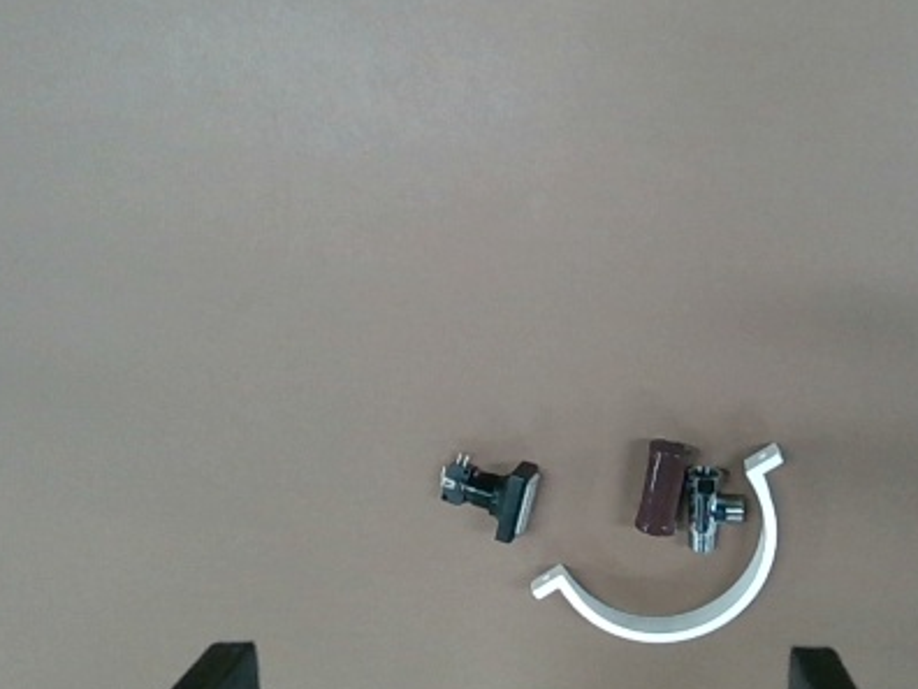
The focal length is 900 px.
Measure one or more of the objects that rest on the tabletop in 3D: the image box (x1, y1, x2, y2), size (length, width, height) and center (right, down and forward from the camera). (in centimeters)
- dark brown cylinder: [635, 438, 695, 536], [6.1, 2.8, 2.7], [13.9, 9.6, 60.6] cm
- black metal fitting: [440, 452, 540, 543], [6.6, 5.0, 2.7], [2.0, 10.6, 63.0] cm
- black metal fitting: [686, 466, 746, 554], [6.1, 3.7, 1.8], [17.8, 11.3, 60.8] cm
- white curved plastic strip: [531, 443, 784, 643], [19.6, 9.7, 2.5], [15.7, 15.6, 61.6] cm

